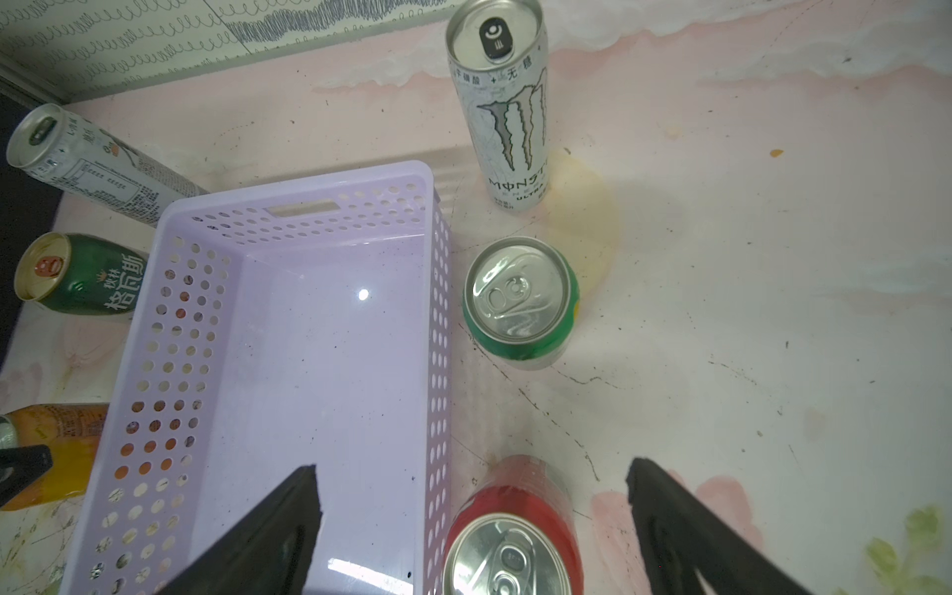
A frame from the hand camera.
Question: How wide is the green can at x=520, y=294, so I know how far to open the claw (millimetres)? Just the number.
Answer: 60

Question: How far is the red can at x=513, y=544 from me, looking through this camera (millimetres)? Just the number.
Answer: 144

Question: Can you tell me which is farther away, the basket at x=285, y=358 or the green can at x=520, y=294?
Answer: basket

